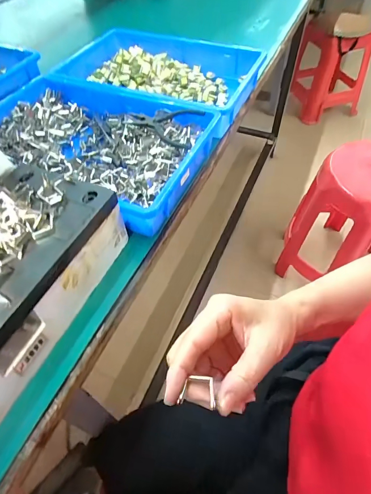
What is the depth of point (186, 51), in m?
0.617
